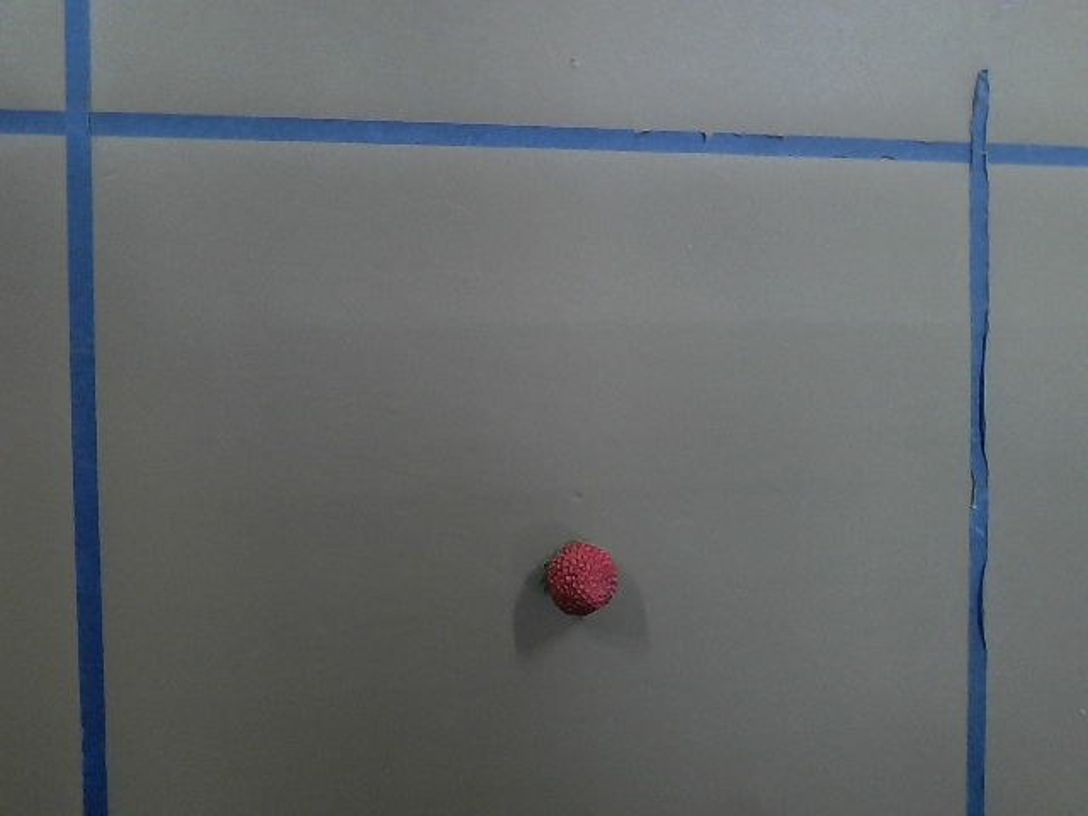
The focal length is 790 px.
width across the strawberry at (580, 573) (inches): 1.2
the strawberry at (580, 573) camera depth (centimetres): 32.4
